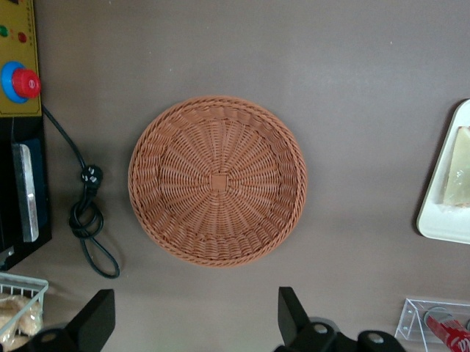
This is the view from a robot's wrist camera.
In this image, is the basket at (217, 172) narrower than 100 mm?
No
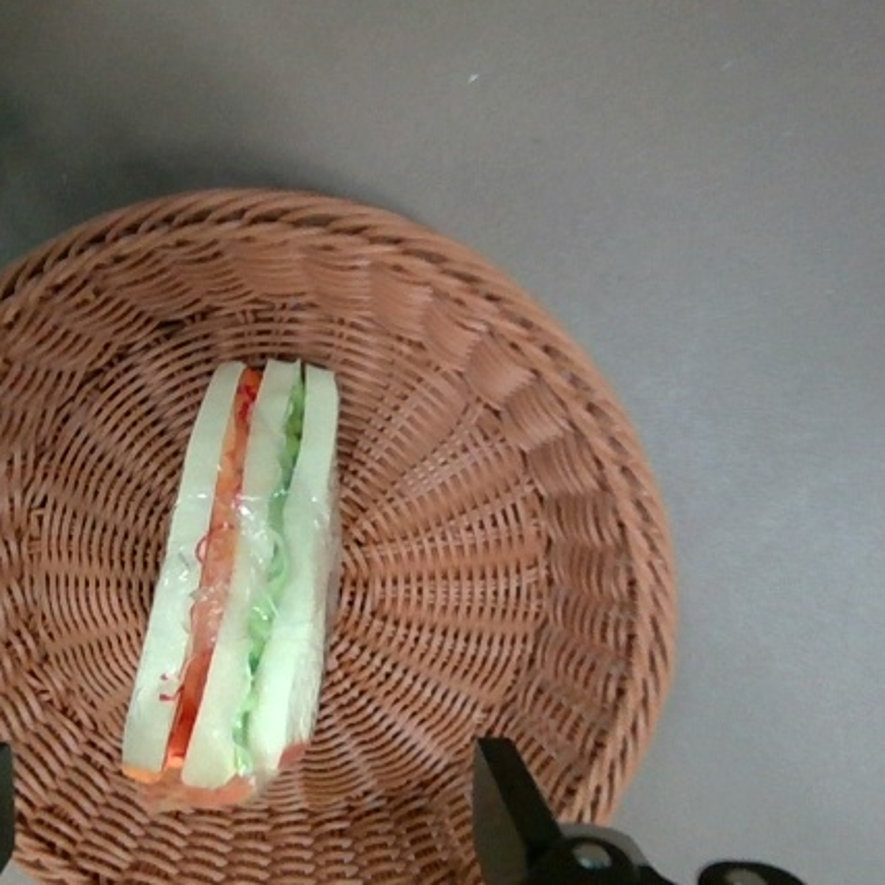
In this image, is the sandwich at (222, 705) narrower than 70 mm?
Yes
